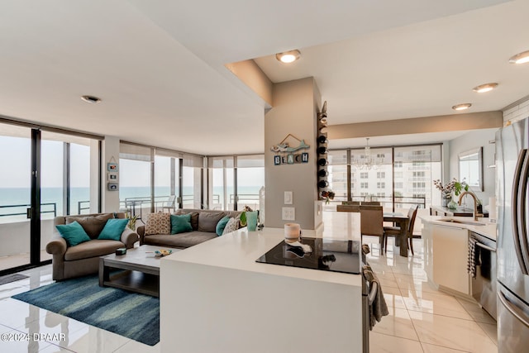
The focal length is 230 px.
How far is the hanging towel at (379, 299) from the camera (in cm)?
109.7
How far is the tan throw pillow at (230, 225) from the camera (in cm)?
410.9
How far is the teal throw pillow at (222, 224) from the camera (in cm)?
440.2
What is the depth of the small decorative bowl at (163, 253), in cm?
320.7
